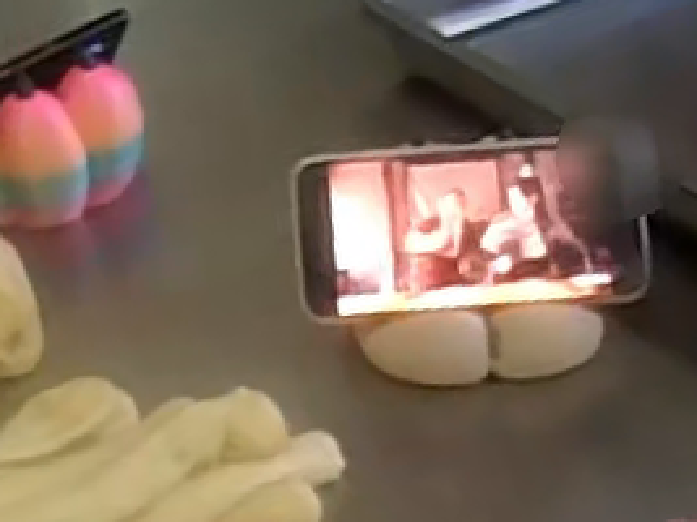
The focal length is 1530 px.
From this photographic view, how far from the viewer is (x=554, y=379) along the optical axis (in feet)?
2.262

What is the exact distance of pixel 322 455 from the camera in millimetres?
612

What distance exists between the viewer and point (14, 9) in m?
1.767

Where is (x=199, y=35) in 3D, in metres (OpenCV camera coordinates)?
(-0.183, -0.278, 1.863)

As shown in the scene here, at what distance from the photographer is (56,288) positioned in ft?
2.617

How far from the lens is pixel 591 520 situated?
56.4 cm

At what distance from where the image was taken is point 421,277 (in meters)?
0.680

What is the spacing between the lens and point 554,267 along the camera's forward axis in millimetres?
687

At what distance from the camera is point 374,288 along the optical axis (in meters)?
0.677

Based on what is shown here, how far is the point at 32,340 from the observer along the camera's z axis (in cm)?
68.4

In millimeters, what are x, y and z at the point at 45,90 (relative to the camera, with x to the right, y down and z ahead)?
(-153, -86, 761)

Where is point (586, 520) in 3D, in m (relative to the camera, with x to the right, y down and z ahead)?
(0.086, 0.094, 0.565)
